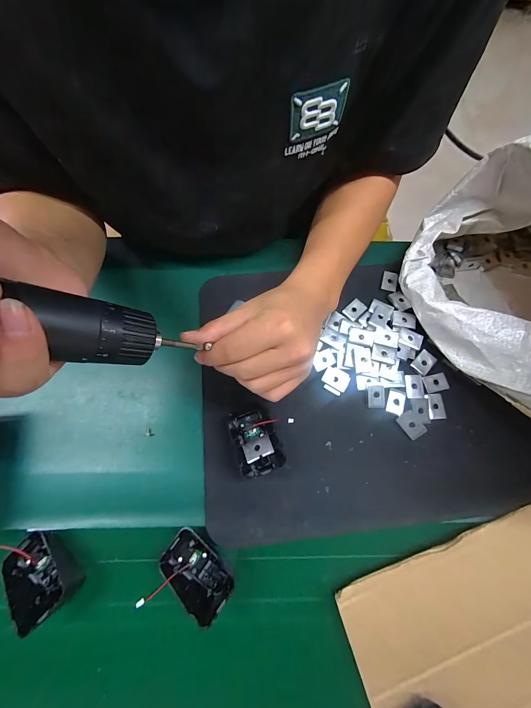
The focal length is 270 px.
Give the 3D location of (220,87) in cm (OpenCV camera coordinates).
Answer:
(-3.0, -17.5, 17.6)

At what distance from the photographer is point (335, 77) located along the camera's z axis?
18.5cm

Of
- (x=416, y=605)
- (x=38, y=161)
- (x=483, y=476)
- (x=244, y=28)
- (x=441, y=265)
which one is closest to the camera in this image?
(x=244, y=28)

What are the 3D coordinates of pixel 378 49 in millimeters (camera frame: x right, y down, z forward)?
(75, -202, 179)

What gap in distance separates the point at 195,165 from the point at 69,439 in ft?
0.994

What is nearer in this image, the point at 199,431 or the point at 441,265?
the point at 199,431

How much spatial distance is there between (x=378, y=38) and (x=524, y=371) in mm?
295

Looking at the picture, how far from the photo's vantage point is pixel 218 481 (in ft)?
0.921

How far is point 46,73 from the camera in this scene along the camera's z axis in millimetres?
160

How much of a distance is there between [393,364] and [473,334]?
82 millimetres

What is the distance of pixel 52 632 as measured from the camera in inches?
65.26

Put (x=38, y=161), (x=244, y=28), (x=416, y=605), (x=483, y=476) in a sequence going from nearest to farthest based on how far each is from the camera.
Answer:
(x=244, y=28), (x=38, y=161), (x=416, y=605), (x=483, y=476)

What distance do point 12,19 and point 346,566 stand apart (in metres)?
0.451

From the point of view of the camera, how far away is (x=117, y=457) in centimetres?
28.7

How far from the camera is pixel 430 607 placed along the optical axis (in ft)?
0.826

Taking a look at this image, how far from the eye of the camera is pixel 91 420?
0.300m

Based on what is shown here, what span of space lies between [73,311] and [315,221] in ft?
0.896

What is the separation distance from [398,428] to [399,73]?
30.7cm

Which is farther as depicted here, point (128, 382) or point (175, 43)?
point (128, 382)

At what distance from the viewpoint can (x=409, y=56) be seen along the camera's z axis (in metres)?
0.186

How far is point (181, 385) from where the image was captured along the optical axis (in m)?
0.314

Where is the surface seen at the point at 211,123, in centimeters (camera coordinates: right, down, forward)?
(-3.9, -16.6, 19.4)
